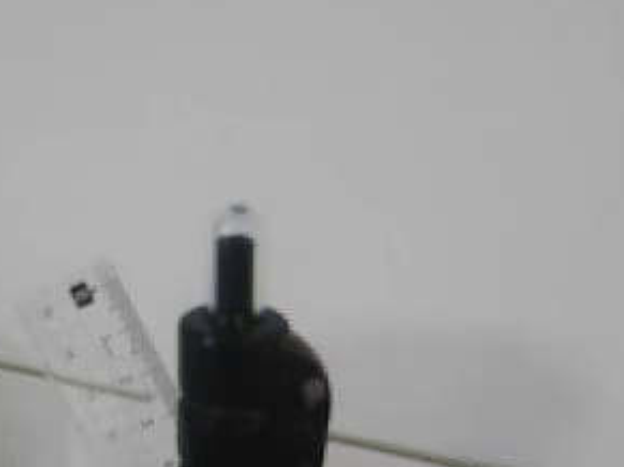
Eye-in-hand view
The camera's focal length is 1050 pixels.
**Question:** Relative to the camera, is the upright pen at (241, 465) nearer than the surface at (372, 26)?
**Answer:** yes

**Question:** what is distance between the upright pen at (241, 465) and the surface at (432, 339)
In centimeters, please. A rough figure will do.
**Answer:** ~30 centimeters

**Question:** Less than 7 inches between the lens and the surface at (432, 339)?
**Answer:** no

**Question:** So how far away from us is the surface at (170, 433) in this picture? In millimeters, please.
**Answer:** ~395 millimeters

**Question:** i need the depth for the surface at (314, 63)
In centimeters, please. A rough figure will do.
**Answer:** ~52 centimeters

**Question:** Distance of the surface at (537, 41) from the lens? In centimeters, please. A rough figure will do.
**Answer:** ~50 centimeters

